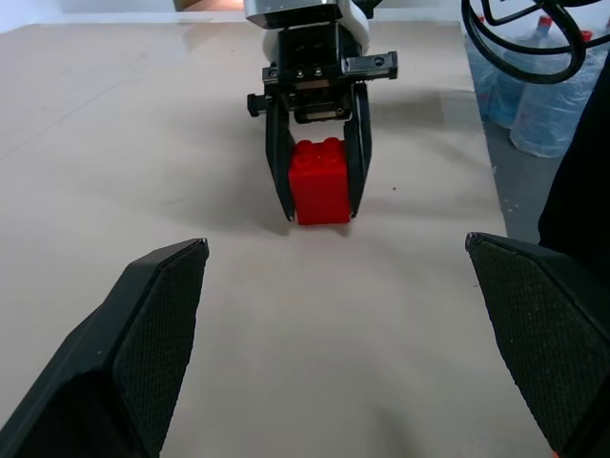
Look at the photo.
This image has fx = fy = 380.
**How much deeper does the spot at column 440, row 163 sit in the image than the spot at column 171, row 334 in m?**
0.198m

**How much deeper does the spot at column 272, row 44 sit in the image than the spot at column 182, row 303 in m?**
0.131m

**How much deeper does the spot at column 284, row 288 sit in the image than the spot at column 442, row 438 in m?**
0.062m

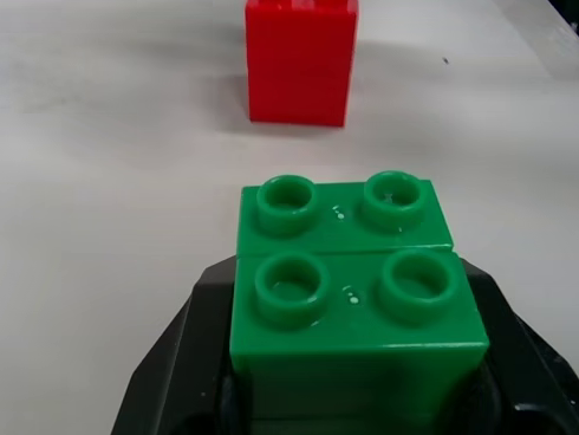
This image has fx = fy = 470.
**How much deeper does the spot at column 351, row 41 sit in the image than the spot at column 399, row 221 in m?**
0.061m

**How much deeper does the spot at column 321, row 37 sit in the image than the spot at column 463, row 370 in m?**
0.072m

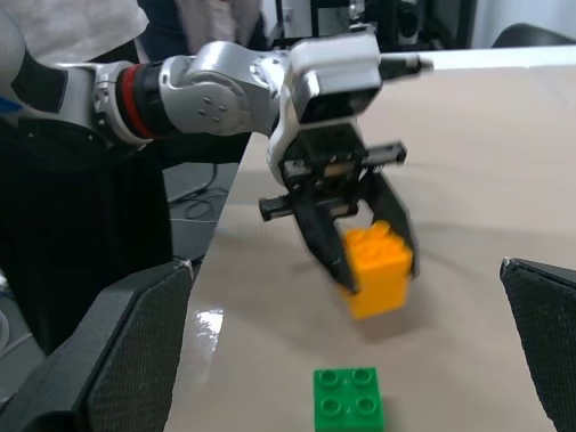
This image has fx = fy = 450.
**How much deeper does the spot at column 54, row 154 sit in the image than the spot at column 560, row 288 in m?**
0.279m

